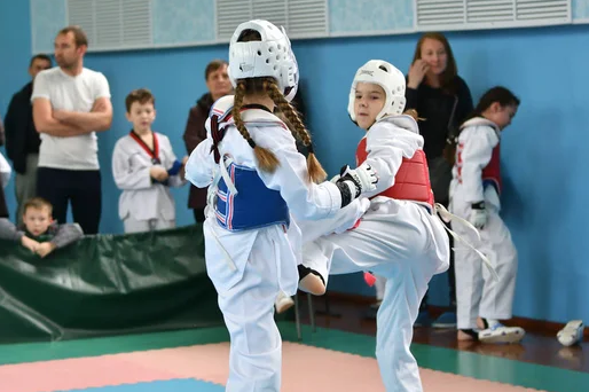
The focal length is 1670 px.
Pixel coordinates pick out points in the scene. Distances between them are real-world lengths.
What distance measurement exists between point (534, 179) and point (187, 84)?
15.4ft

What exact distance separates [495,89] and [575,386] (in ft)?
8.75

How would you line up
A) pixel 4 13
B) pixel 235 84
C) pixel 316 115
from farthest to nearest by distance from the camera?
pixel 4 13 > pixel 316 115 > pixel 235 84

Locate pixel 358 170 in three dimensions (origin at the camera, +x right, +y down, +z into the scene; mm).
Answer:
(238, -96, 6246)

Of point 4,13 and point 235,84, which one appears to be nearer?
point 235,84

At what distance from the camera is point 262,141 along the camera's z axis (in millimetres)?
5844

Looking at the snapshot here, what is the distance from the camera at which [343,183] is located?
20.0 ft

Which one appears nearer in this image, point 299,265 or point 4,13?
point 299,265

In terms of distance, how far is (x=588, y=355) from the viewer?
10272mm

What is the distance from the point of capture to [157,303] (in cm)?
1195

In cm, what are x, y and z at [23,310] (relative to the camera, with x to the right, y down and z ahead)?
(-185, 78, 1138)

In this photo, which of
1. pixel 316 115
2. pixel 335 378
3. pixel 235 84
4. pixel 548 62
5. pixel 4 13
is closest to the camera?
pixel 235 84

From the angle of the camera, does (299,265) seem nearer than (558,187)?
Yes

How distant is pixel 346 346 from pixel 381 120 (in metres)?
4.16

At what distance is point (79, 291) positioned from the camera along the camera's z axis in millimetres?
11540

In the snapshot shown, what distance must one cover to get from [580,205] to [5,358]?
3.92 metres

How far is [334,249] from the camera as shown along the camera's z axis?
673 cm

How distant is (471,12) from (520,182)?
4.12 ft

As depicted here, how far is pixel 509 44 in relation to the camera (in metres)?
11.6

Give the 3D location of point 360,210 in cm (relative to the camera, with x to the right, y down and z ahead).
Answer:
(26, 6, 650)

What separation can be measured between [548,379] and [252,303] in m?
3.74

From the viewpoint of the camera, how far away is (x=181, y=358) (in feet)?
34.6

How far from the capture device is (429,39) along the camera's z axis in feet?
37.6
